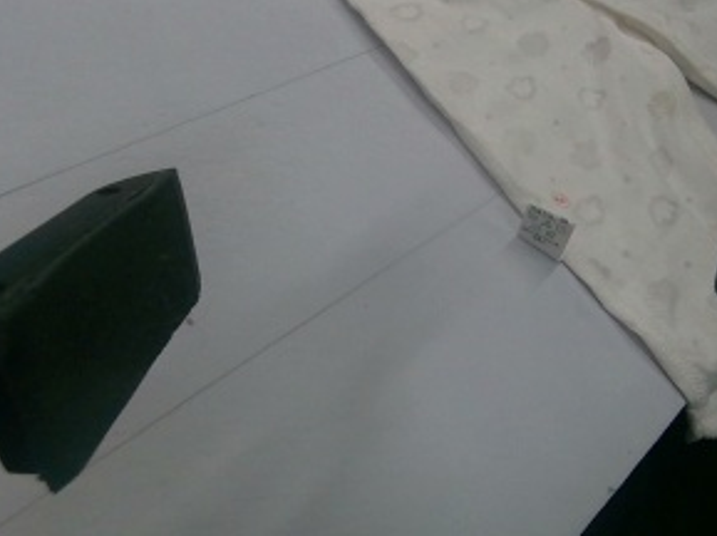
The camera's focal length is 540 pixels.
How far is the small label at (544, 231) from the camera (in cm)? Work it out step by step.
Physical span: about 1.9 cm
Edges: (522, 221), (567, 243)
Span in the image = sqrt((567 - 522)^2 + (243 - 221)^2) = 50 px
Depth = focal length * physical span / span in the image = 540 * 1.9 / 50 = 20.5 cm
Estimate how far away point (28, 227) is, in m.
0.172
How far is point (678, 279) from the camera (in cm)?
22.4
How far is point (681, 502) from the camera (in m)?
0.181
